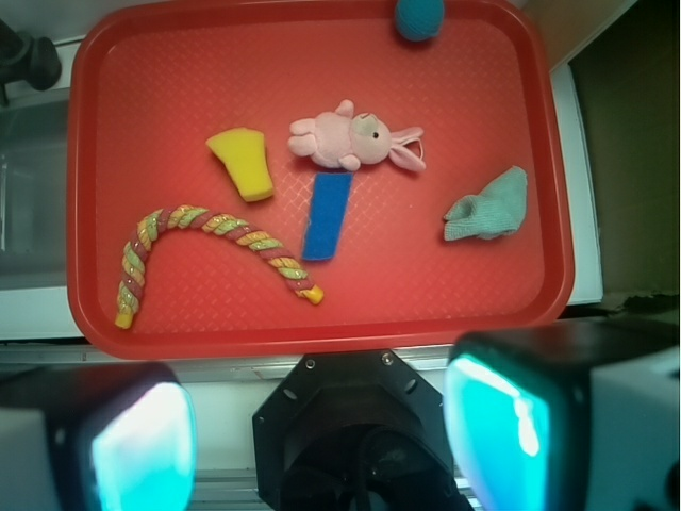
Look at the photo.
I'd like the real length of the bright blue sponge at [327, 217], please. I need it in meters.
0.073 meters

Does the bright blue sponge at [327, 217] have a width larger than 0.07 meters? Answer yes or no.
no

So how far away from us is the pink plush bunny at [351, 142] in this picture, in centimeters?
27.7 centimeters

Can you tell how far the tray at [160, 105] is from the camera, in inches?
11.7 inches

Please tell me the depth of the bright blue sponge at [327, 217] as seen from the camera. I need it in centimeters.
28.7 centimeters

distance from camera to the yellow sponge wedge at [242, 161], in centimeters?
27.8 centimeters

